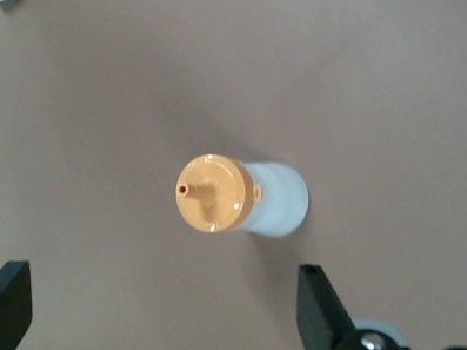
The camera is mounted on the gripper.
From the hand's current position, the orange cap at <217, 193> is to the right.
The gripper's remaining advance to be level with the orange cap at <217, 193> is 14.3 centimeters.
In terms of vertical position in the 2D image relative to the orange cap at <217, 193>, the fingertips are further down.
